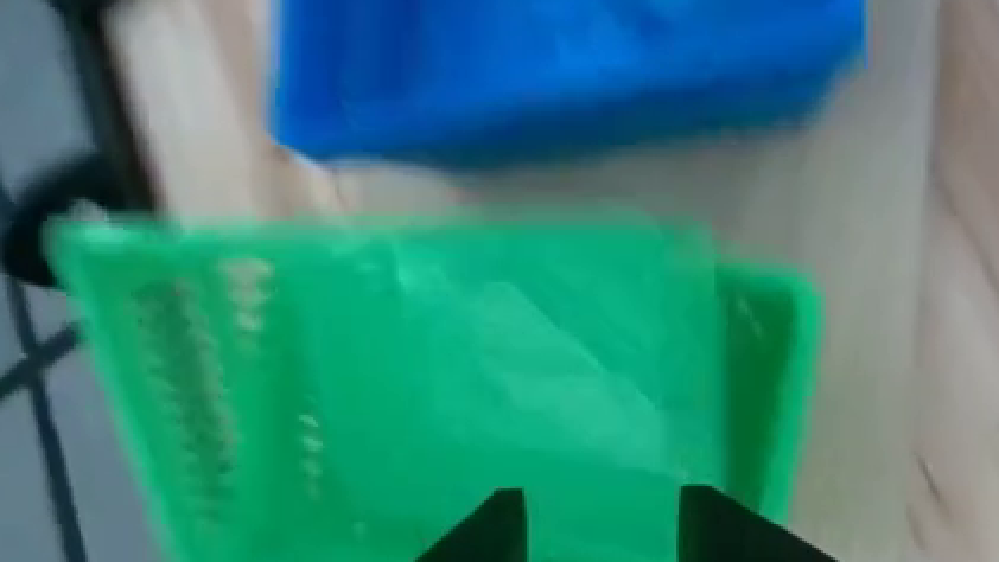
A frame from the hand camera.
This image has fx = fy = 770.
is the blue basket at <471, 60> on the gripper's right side No.
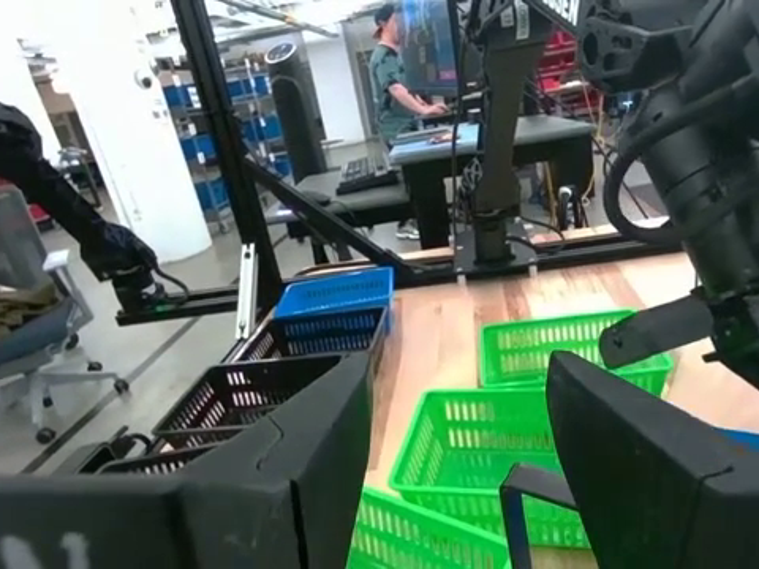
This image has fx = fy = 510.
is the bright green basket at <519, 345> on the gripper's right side Yes.
